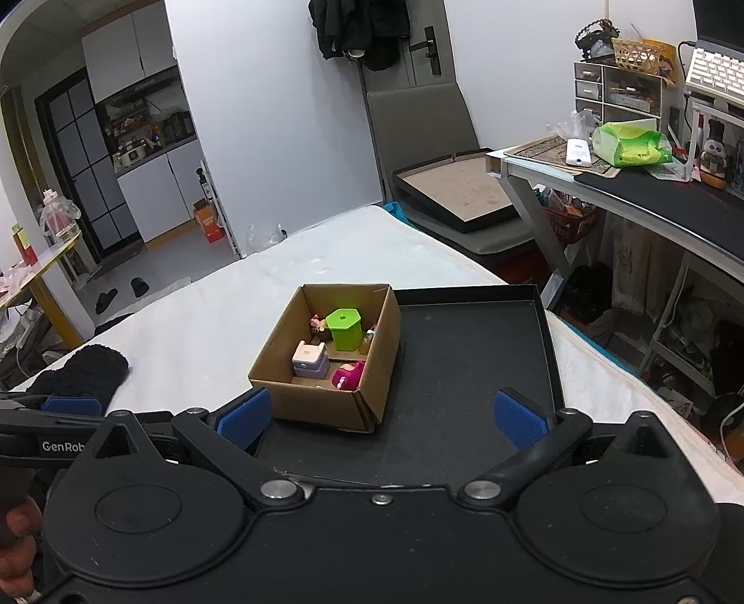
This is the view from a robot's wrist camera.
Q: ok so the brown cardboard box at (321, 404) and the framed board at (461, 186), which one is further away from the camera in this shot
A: The framed board
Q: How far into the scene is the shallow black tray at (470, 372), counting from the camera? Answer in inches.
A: 18.5 inches
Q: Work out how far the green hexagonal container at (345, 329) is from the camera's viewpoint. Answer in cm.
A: 50.2 centimeters
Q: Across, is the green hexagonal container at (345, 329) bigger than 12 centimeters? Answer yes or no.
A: No
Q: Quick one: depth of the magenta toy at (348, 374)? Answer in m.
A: 0.440 meters
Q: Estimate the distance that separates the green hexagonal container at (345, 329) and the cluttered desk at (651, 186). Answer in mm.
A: 507 millimeters
